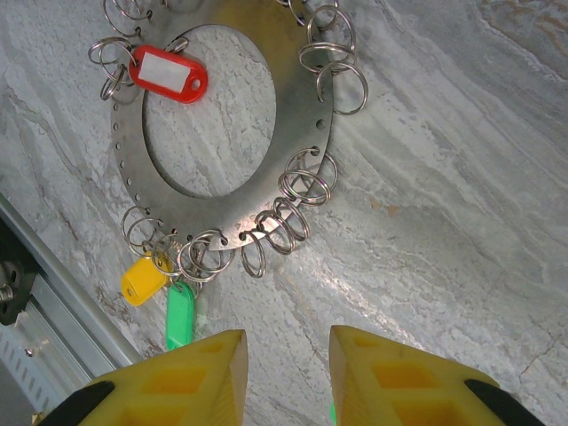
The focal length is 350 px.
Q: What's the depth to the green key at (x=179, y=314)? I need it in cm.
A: About 19.6 cm
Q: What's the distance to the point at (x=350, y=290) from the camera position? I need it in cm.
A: About 15.3 cm
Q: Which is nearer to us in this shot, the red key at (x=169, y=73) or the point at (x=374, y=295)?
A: The point at (x=374, y=295)
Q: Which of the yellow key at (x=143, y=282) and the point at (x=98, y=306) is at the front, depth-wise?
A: The yellow key at (x=143, y=282)
